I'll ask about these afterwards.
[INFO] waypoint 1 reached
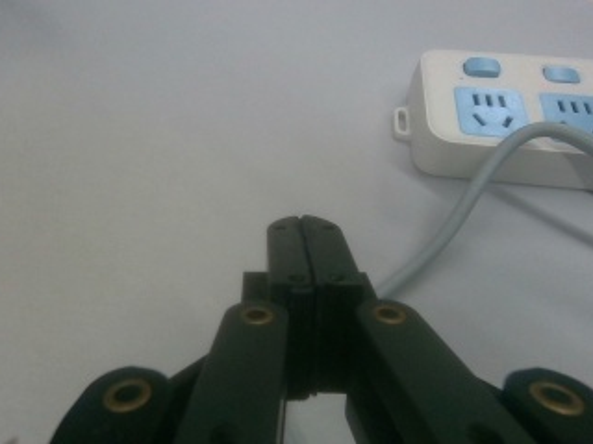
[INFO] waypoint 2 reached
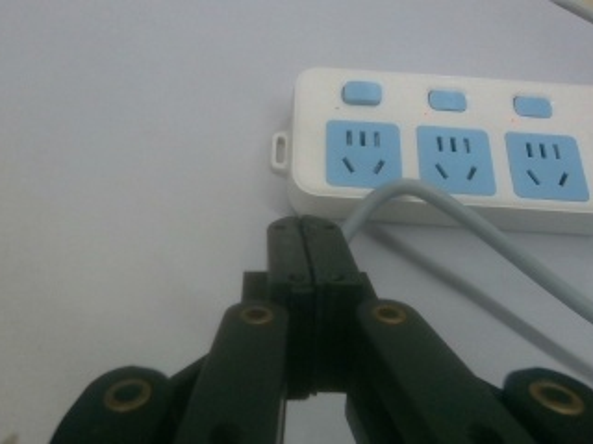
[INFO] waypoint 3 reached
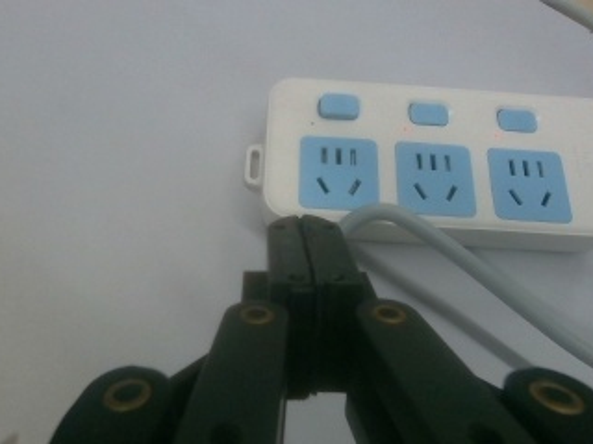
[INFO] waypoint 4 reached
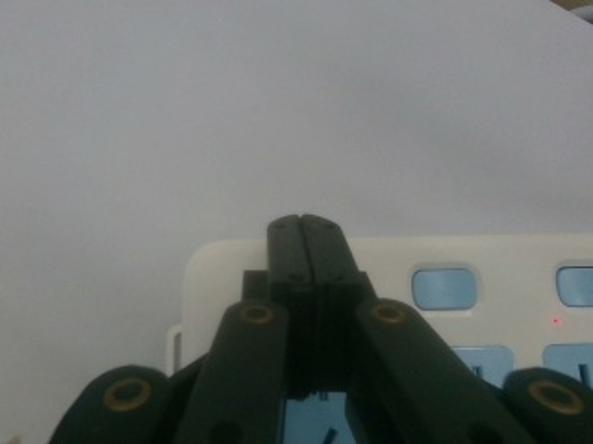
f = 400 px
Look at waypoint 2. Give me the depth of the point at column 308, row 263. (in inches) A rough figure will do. That's 4 inches.
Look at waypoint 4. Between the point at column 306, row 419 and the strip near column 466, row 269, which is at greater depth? That would be the strip near column 466, row 269.
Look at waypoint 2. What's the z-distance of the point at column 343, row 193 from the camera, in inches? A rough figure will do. The camera is 7 inches from the point at column 343, row 193.
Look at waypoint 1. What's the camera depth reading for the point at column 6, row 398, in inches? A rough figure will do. I'd say 6 inches.
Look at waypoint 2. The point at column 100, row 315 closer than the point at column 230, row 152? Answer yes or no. yes
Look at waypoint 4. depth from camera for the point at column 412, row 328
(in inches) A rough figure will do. 3 inches or so.
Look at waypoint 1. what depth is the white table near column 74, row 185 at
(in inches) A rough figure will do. About 8 inches.
